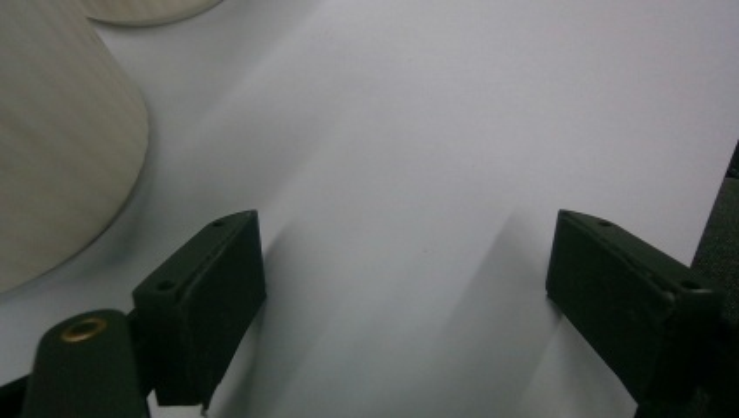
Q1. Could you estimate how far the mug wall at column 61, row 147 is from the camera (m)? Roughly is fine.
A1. 0.08 m.

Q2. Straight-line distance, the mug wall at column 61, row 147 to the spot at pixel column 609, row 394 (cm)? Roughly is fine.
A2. 14 cm.

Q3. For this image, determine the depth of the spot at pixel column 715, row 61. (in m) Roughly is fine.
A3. 0.14 m.

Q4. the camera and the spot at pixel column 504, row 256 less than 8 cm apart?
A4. No.

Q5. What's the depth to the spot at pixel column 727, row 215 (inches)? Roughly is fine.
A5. 4 in.

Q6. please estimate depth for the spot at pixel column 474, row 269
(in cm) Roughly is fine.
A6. 11 cm.

